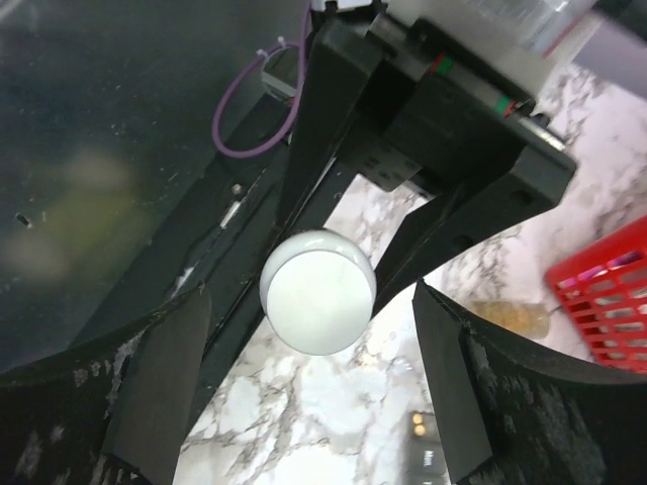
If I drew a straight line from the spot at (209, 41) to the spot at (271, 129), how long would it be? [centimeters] I'd say 16.2 cm.
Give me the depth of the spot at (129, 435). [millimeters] It's 91 mm away.
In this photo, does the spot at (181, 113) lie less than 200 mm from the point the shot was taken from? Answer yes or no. no
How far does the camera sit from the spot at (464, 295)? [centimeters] 46.6 cm or so.
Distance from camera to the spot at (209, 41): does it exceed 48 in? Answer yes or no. no
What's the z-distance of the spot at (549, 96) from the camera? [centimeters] Approximately 55.8 cm.
